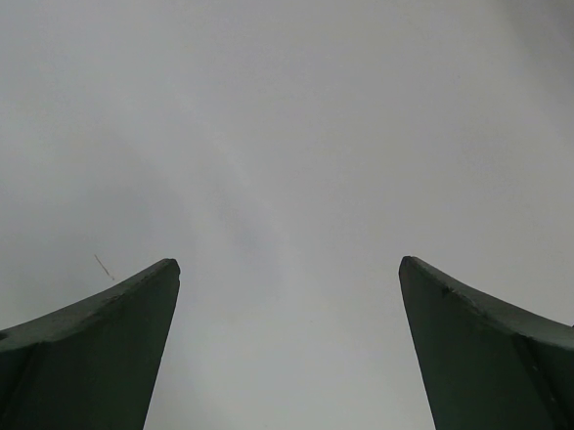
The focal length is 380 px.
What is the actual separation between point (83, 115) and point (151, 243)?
12.1 centimetres

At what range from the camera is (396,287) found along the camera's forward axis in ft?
1.158

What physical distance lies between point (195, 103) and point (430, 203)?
0.241 m

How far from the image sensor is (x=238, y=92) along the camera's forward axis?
34.2 centimetres

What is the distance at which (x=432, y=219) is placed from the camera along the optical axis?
36.5cm

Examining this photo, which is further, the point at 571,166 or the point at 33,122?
the point at 571,166

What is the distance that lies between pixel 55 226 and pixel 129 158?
0.262ft

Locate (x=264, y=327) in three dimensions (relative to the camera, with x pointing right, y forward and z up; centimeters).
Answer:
(-1.9, 32.9, -9.8)

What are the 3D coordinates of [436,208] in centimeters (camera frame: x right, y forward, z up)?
(14.9, 36.6, 0.7)

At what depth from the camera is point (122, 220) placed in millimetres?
314

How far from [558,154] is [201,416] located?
1.453 feet

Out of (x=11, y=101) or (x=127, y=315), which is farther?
(x=11, y=101)

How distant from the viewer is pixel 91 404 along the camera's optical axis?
0.085 metres

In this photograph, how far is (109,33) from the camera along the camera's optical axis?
32.7 centimetres

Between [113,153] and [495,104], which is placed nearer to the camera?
[113,153]

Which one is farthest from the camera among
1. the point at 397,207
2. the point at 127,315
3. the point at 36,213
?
the point at 397,207

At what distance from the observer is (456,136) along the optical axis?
37.7 centimetres

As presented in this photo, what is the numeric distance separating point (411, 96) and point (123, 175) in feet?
0.918

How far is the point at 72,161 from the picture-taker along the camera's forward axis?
1.025 feet

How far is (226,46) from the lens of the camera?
345mm

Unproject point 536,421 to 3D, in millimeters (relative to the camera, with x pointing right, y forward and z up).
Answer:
(45, 65, -37)

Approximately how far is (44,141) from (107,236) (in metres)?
0.093

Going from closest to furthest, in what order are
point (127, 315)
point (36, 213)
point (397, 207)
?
point (127, 315)
point (36, 213)
point (397, 207)
